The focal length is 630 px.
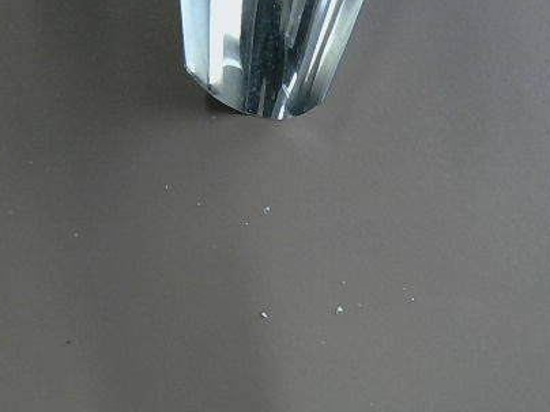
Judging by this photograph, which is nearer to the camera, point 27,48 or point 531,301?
point 531,301

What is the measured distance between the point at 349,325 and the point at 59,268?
0.511 feet

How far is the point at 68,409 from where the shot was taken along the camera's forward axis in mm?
346

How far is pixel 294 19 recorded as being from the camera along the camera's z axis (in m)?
0.299

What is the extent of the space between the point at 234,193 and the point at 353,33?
10.0 cm

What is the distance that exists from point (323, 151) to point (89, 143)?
0.121 m

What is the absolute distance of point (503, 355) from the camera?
312 mm

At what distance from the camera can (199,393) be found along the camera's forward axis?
0.336 metres

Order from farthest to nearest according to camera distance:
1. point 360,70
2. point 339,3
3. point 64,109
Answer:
point 64,109 → point 360,70 → point 339,3

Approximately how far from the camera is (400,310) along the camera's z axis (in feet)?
1.045

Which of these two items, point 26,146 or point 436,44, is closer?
point 436,44

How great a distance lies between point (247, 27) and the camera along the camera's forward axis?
0.303m

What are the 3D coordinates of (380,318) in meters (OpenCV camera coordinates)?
(0.055, 0.059, 0.320)

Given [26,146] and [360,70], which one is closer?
[360,70]

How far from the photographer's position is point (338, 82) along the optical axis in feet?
1.045

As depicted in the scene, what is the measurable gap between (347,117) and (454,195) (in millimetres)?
66

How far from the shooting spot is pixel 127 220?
1.108 ft

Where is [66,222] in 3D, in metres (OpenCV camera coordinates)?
(-0.109, 0.009, 0.342)

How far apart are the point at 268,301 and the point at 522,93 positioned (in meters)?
0.166

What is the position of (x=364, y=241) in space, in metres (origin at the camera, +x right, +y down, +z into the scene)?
(0.046, 0.018, 0.320)

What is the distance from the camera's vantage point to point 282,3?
29.9 centimetres

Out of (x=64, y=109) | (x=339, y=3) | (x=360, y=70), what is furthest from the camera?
(x=64, y=109)

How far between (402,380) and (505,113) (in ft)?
0.480
